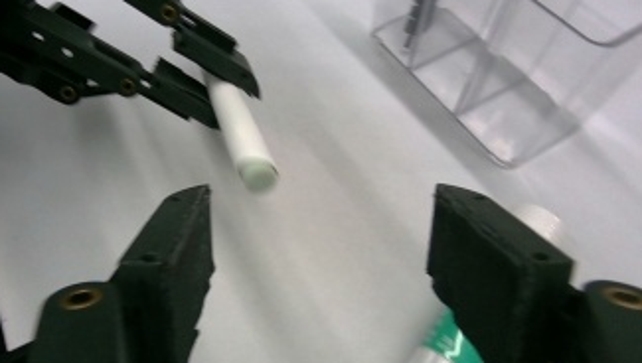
| distance from the spot at [50, 251] to the spot at [305, 89] (cm) | 16.7 |
| true distance the spot at [390, 44] to the spot at [494, 271] (cm) | 22.5 |
| depth reading for the spot at [305, 89] (cm) | 26.3 |
| Distance (the spot at [76, 310], the spot at [617, 127]) (cm) | 28.3 |
